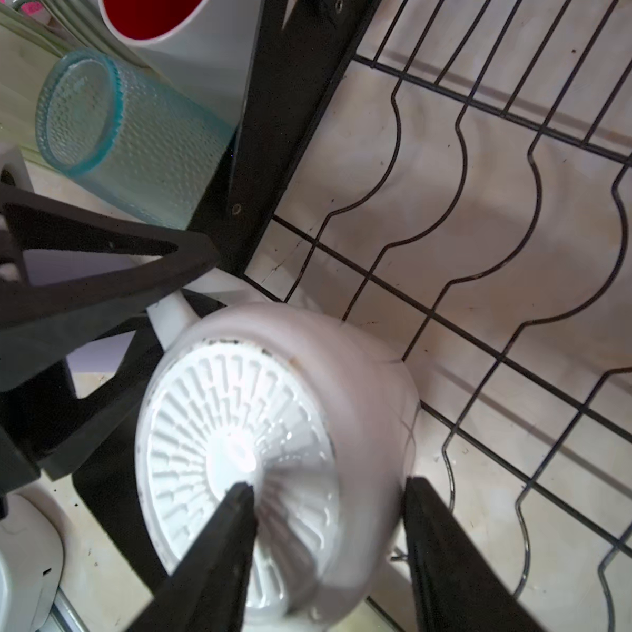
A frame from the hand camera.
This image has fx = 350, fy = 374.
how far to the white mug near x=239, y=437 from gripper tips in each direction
Left by 24 mm, up by 16 mm, forward by 10 mm
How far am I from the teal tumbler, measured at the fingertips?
About 163 mm
